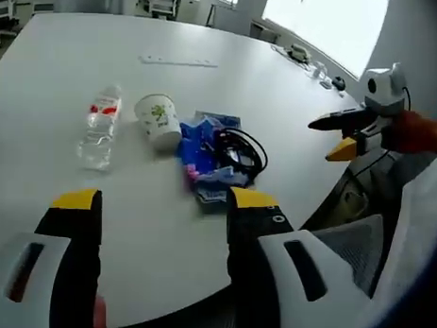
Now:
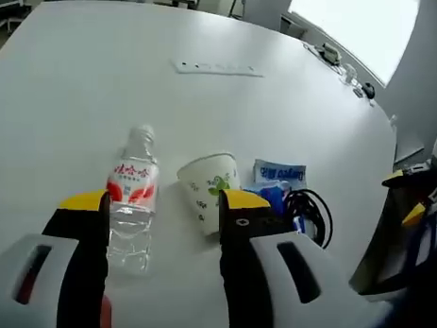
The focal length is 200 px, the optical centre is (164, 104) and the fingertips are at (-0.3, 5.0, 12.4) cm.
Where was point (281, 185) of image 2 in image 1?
[211, 121]
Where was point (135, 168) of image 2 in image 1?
[107, 99]
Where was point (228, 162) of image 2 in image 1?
[165, 99]
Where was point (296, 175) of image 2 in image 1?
[232, 124]
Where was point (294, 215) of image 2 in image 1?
[228, 149]
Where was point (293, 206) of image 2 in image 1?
[227, 143]
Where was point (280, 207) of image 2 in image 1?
[211, 138]
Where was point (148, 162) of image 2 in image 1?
[115, 98]
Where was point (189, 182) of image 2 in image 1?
[141, 113]
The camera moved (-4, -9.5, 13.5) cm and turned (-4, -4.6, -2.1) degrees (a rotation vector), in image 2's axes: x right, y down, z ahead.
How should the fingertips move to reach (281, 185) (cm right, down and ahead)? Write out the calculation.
Match in image 1: (211, 121)
Lens distortion: too large to triangulate
Depth ≈ 20.9 cm
Right of the camera ≈ 15.0 cm
Down from the camera ≈ 10.4 cm
From the fingertips = (right, down, depth) − fingertips = (15.0, 10.4, 20.9) − (-0.3, 5.0, 12.4) = (15.3, 5.4, 8.5) cm
Is that point where the fingertips would close? no
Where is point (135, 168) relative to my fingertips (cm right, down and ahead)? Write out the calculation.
Match in image 1: (107, 99)
Lens distortion: small
Corrected for the turn = (107, 99) rotated by (4, 4.6, 2.1) degrees = (124, 83)
Parallax in y = 83 − 168 = -85 px
Pixels from centre = 83 − 104 = -21 px
Depth = (focal length × move down − pixels from centre × move ahead) ÷ parallax = (200 × (-9.5) − (-21) × 13.5) ÷ (-85) = (-1900 − (-283.5)) ÷ (-85) = -1616.5 ÷ (-85) = 19.0 cm
Right of the camera ≈ -2.9 cm
Down from the camera ≈ 6.4 cm
From the fingertips = (right, down, depth) − fingertips = (-2.9, 6.4, 19.0) − (-0.3, 5.0, 12.4) = (-2.6, 1.4, 6.6) cm
Is that point where the fingertips would close? no
